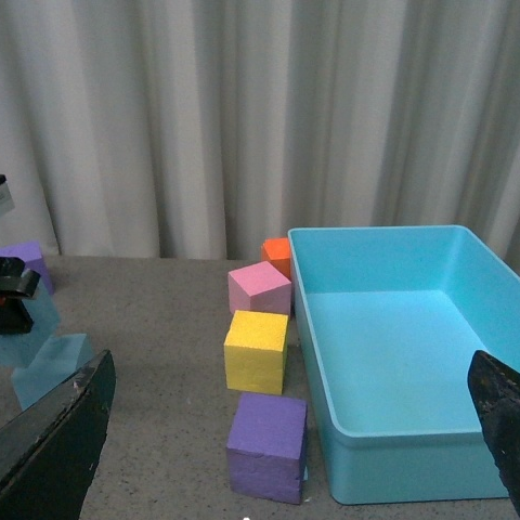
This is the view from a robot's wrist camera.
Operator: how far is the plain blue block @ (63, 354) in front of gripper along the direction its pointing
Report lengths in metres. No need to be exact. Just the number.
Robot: 0.24
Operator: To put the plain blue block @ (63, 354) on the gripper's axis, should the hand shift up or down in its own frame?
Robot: down
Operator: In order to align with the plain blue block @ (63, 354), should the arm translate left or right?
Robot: left
